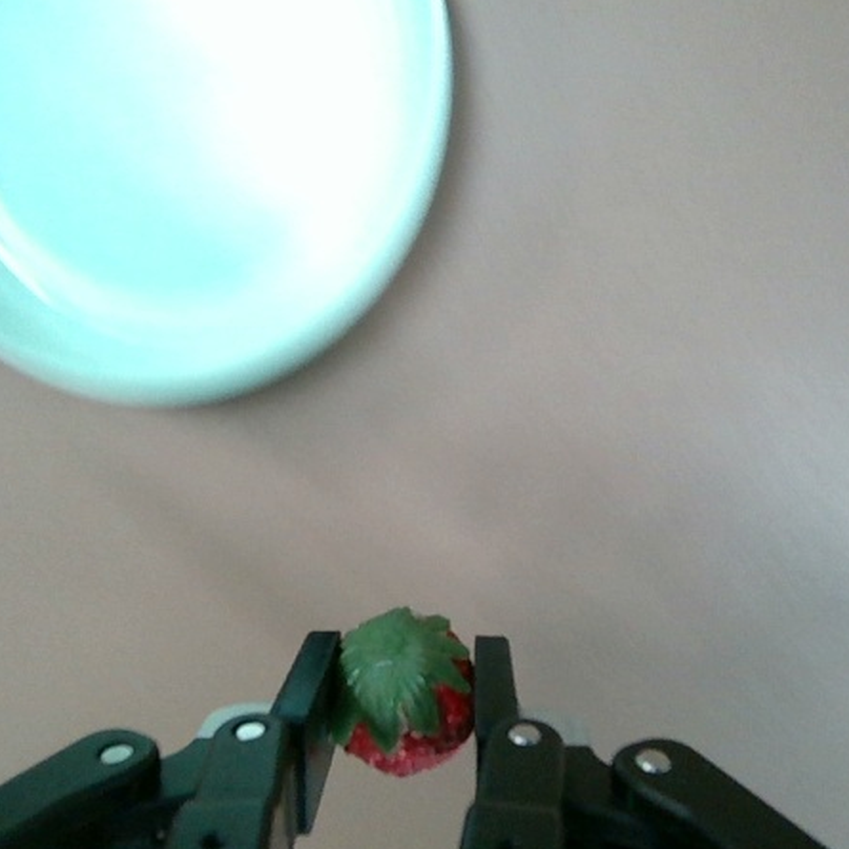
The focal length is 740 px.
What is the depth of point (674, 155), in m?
0.235
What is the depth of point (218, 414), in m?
0.266
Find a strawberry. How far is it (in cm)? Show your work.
Location: (401, 691)
Edge pixels: (395, 775), (415, 610)
Size in the image = √((415 − 395)² + (775 − 610)²) = 166 px
True size ≈ 3.2 cm
Distance = focal length × true size / size in the image = 740 × 3.2 / 166 = 14.3 cm
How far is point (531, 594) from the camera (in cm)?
26.7
